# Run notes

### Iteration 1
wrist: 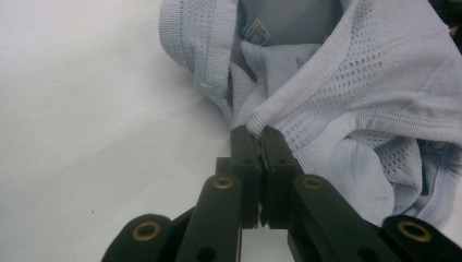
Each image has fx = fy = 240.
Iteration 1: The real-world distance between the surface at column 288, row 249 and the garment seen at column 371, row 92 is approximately 10.9 centimeters.
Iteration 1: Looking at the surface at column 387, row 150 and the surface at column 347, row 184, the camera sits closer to the surface at column 347, row 184.

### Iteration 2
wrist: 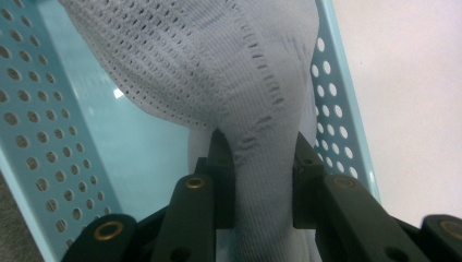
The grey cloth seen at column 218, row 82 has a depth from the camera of 8.4 centimeters.
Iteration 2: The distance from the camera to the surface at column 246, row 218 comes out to 8.2 centimeters.
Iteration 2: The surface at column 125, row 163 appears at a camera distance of 22.2 centimeters.
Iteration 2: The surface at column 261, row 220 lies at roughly 8.2 centimeters from the camera.
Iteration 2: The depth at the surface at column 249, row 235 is 8.3 centimeters.
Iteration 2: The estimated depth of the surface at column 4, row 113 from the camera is 14.2 centimeters.
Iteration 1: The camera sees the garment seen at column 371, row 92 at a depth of 12.0 centimeters.
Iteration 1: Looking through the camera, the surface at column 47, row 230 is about 11.9 centimeters away.
